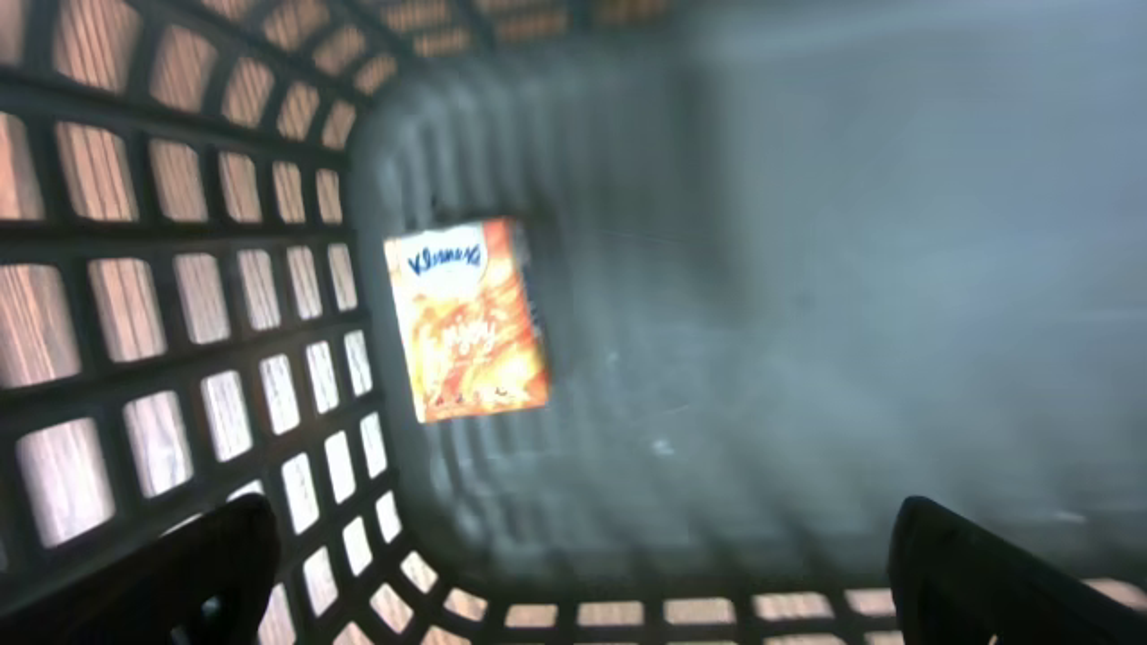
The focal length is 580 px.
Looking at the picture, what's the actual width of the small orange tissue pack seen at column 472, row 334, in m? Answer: About 0.053 m
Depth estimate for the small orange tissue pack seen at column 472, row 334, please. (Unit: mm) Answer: About 233 mm
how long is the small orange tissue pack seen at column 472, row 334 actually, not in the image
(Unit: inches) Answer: About 3.0 in
